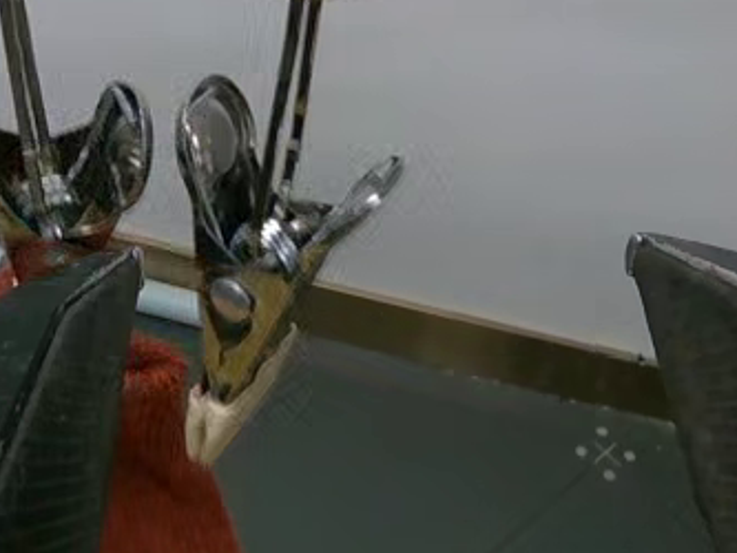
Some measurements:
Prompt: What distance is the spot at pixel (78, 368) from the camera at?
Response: Somewhere near 81 millimeters.

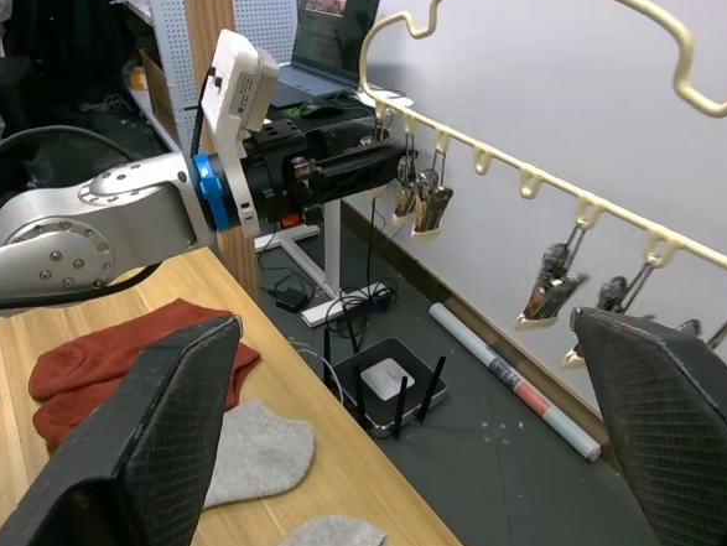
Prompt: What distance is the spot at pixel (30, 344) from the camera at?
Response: Somewhere near 518 millimeters.

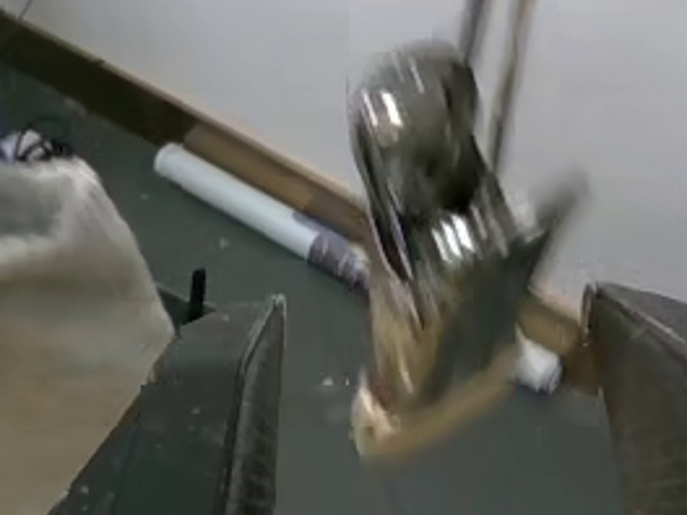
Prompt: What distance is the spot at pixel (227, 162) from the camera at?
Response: Somewhere near 1401 millimeters.

